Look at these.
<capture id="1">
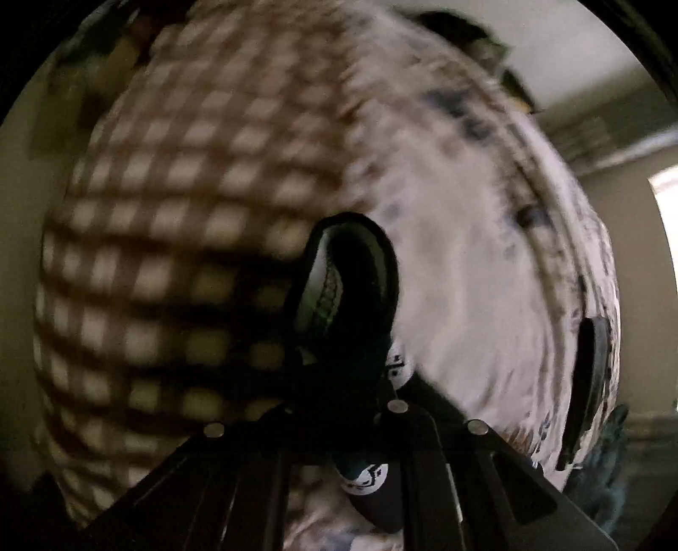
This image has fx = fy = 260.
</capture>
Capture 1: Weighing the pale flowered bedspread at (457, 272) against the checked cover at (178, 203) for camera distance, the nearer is the checked cover.
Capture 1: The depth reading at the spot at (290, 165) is 15.5 cm.
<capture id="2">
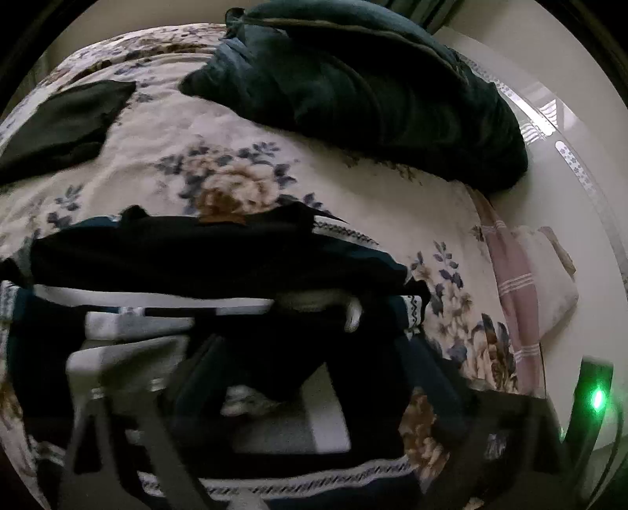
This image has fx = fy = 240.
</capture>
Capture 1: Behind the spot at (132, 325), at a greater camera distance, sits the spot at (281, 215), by 4.2 cm.
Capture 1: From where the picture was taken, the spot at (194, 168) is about 12.9 cm away.
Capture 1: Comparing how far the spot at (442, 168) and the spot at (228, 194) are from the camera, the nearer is the spot at (228, 194).
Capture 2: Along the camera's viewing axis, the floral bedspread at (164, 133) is 26.7 cm out.
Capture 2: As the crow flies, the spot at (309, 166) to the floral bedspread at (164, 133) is 23.2 cm.
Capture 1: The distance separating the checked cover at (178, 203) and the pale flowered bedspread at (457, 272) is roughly 21.4 cm.
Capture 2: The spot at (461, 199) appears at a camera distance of 48.3 cm.
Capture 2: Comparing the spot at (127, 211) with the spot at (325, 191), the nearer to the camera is the spot at (127, 211).
